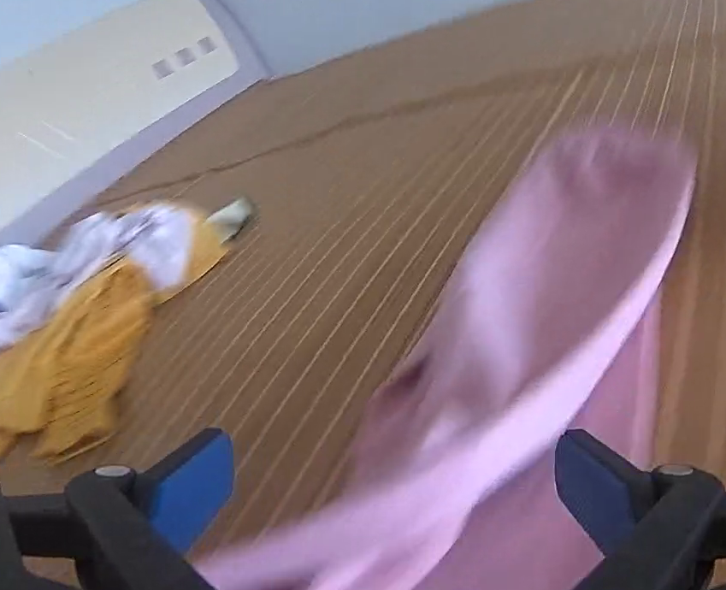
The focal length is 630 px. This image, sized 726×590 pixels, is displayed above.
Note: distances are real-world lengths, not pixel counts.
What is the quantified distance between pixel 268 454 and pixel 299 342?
119mm

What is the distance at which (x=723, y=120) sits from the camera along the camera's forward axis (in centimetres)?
49.1

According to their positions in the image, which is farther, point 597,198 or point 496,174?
point 496,174

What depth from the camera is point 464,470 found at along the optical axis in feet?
0.929

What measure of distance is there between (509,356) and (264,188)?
66.6 cm

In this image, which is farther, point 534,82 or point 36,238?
point 36,238

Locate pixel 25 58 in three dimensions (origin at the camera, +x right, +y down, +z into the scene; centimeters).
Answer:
(-98.7, -68.0, 156.8)

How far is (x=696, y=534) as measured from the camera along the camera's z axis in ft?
0.226

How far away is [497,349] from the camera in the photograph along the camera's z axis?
37.6cm

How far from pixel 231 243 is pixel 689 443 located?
0.641m

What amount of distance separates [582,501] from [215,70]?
7.023 feet

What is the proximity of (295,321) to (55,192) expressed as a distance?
135.1 cm

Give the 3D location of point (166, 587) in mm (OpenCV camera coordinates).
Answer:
(-22, 32, 62)

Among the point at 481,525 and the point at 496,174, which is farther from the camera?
the point at 496,174

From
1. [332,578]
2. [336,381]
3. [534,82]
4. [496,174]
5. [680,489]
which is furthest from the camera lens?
[534,82]

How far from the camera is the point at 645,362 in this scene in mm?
313

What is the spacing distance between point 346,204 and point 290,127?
597 mm

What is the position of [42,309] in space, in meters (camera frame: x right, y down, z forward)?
(-0.434, 0.020, 0.783)

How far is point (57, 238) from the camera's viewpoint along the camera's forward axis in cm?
148.8

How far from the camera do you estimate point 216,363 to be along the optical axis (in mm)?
542

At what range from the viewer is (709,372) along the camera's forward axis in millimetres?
287

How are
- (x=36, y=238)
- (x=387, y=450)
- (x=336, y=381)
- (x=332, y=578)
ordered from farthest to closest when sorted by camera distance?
(x=36, y=238), (x=336, y=381), (x=387, y=450), (x=332, y=578)

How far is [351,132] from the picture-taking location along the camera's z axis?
3.295 ft
